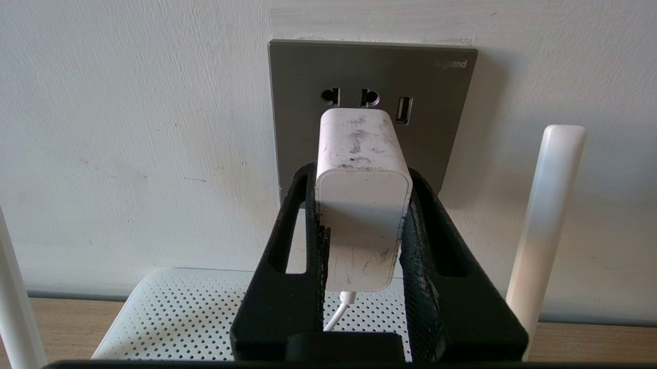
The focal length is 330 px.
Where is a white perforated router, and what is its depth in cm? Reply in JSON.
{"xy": [363, 183], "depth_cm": 10.1}
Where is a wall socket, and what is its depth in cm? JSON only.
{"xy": [407, 80], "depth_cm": 15.3}
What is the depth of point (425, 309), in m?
0.079
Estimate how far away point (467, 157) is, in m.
0.182
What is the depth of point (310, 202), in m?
0.106
